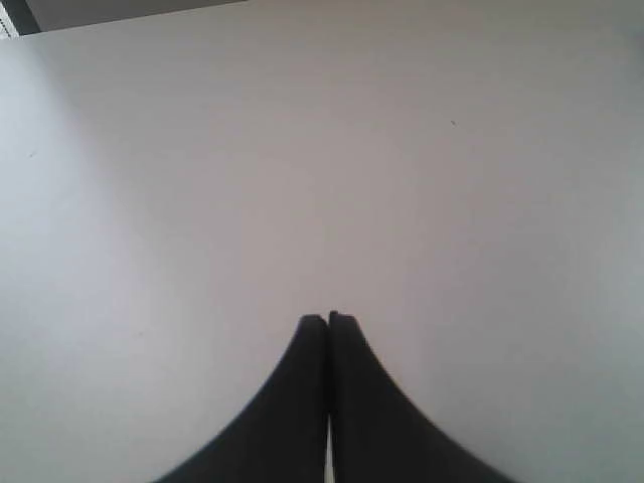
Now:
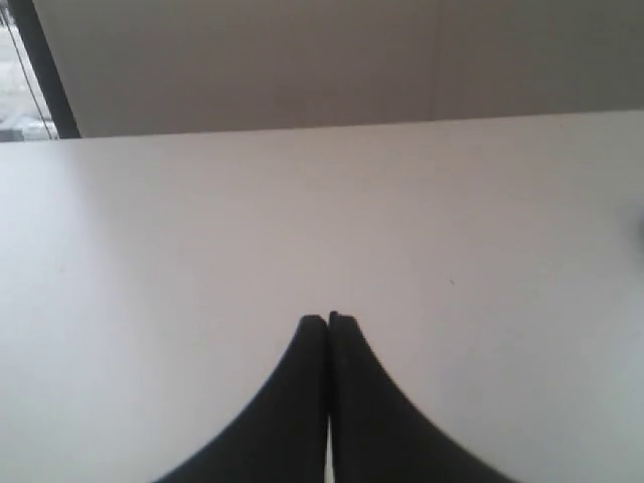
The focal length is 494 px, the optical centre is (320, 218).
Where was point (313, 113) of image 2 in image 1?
out of view
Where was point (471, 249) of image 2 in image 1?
[476, 91]
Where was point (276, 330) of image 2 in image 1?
[265, 185]
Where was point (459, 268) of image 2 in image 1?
[463, 110]
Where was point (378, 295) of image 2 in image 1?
[375, 143]
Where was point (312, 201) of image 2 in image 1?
[298, 66]
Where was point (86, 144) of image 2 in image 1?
[49, 39]
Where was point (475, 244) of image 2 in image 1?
[480, 86]
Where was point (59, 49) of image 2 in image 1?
out of view
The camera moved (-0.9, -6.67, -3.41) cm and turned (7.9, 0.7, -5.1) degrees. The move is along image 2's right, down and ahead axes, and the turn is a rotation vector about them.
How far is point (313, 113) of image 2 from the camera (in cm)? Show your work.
In image 1: out of view, so can't triangulate
Depth ≈ 78.9 cm
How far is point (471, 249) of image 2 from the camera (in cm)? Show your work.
In image 1: (476, 91)
Lens distortion: small
Corrected for the turn = (476, 91) rotated by (-7.9, -0.7, 5.1) degrees = (473, 175)
Parallax in y = 175 - 249 = -74 px
Pixels from centre = 175 - 218 = -43 px
Depth = (focal length * move down - pixels from centre * move ahead) / parallax = (494 * (-6.67) - (-43) * (-3.41)) / (-74) = (-3294.98 - 146.63) / (-74) = -3441.61 / (-74) = 46.5 cm
